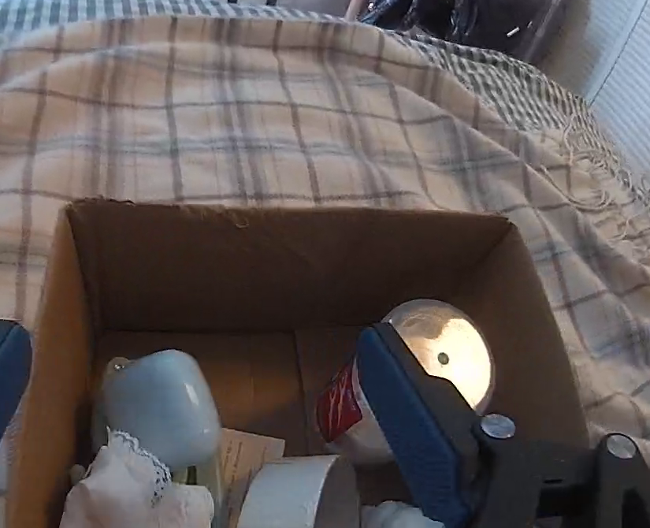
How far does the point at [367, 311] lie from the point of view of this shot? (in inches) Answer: 11.1 in
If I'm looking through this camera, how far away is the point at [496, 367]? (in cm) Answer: 24.4 cm
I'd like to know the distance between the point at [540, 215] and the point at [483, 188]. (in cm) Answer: 5.8 cm
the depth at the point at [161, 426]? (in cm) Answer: 17.8 cm
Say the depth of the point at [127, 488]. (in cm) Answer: 12.8 cm
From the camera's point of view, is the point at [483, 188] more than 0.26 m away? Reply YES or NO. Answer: YES
